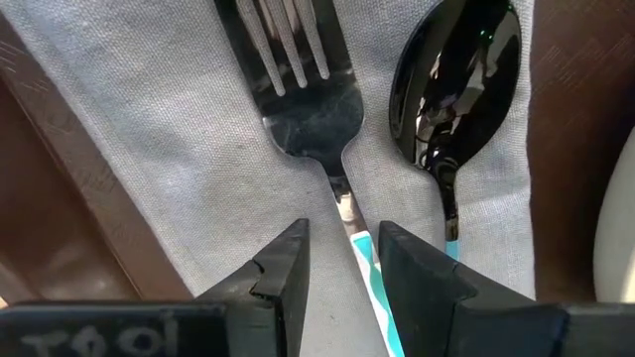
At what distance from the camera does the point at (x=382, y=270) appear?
10.2 centimeters
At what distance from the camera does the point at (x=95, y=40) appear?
7.7 centimeters
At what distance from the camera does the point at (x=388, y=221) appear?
10.6 centimeters
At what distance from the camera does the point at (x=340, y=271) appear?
11.7 centimeters
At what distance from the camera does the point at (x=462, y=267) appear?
7.3 centimeters
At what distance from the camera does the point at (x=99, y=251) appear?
10.4 centimeters
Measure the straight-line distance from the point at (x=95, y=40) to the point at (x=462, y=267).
10.2 centimeters
